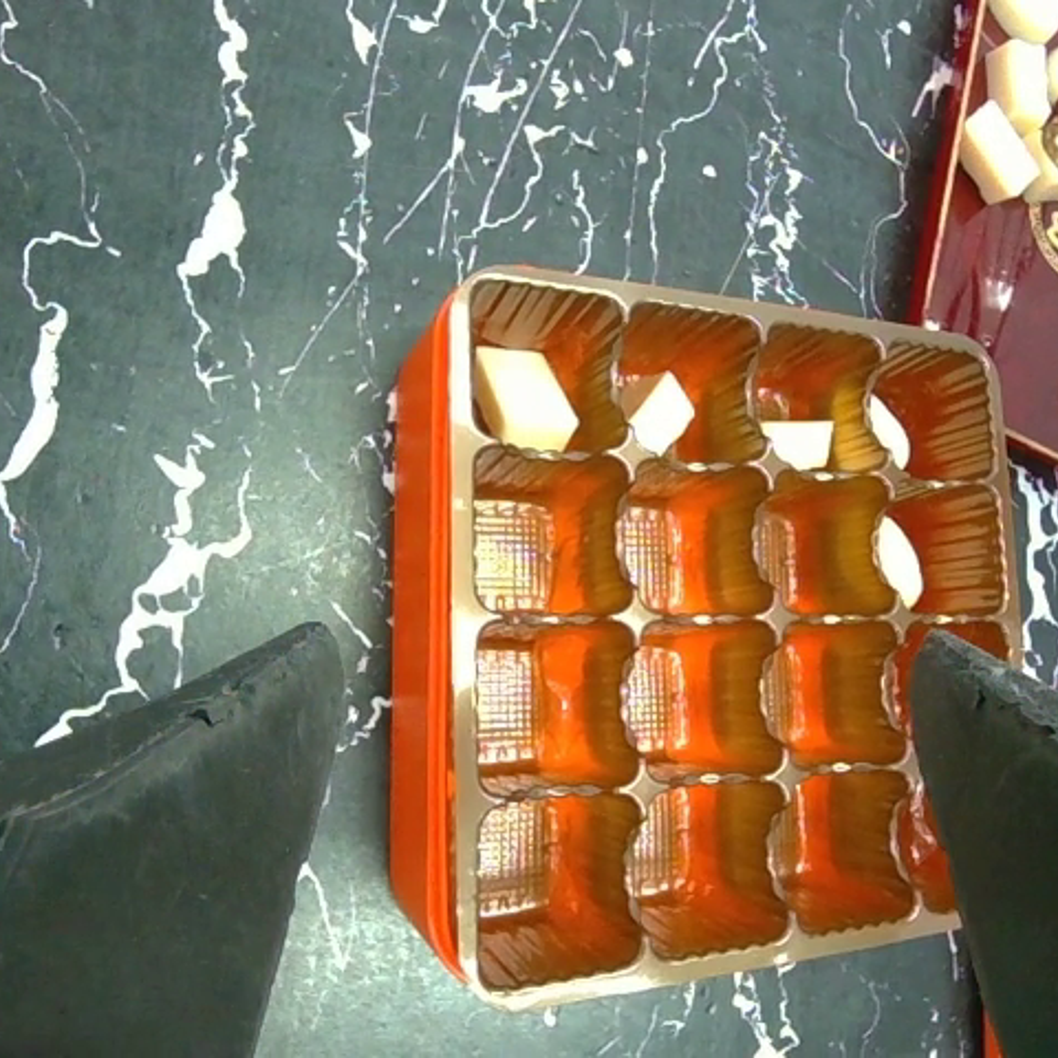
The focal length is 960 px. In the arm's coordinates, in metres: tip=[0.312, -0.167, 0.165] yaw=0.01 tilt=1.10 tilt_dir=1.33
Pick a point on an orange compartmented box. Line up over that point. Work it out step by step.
Orange compartmented box: at (728, 754)
Where the gripper would land: (473, 665)
Gap right in the image ≈ 0.085 m
Gap up in the image ≈ -0.024 m
Image right, in the arm's axes = (cos(yaw), sin(yaw)) = (cos(0.01), sin(0.01)) = (1.000, 0.010)
Image up, in the arm's axes = (-sin(yaw), cos(yaw)) = (-0.010, 1.000)
Move = gap right · image right + gap up · image up = 0.085 · (1.000, 0.010) + (-0.024) · (-0.010, 1.000) = (0.085, -0.023) m
Goal = tip + move = (0.312, -0.167) + (0.085, -0.023) = (0.397, -0.190) m
Length of the move = √(0.085² + (-0.023)²) = 0.088 m
Lined up already (within 0.02 m)? 0.088 ≥ 0.02, so no
